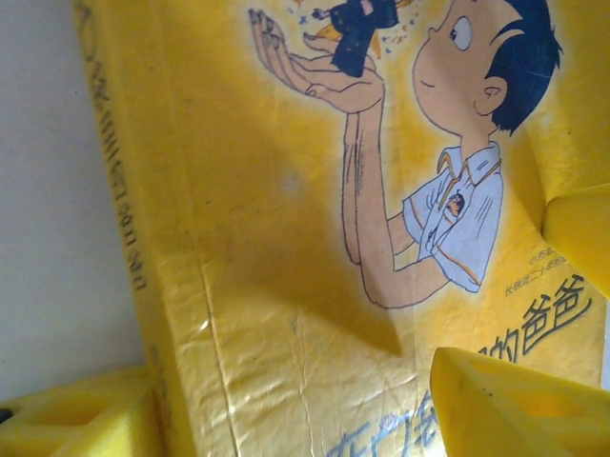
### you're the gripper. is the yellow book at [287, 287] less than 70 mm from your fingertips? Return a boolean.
true

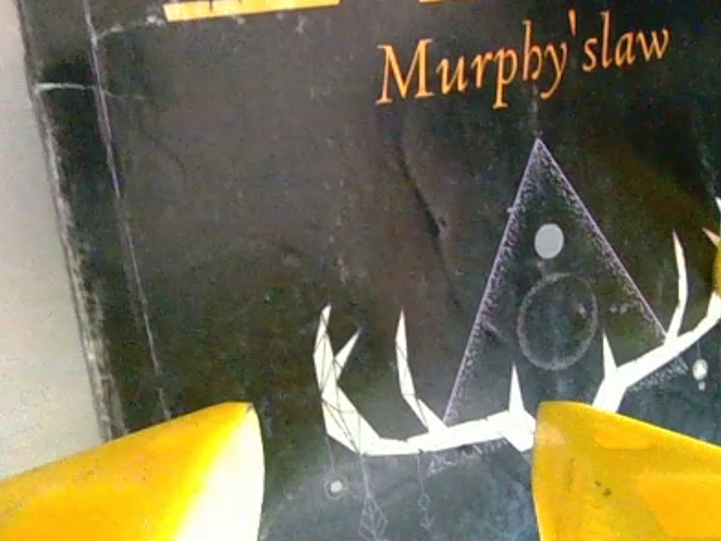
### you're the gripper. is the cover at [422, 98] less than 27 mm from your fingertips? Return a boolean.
false

